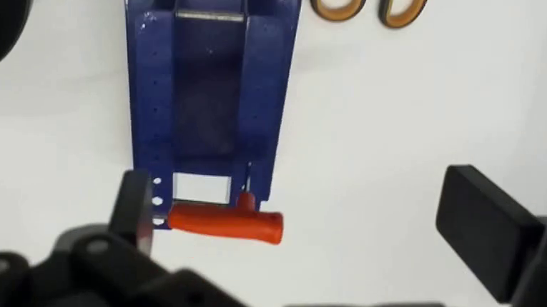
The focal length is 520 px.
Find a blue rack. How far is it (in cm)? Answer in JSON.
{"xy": [212, 20], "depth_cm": 38.7}
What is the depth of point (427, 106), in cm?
46.9
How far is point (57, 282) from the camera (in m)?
0.107
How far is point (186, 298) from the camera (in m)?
0.088
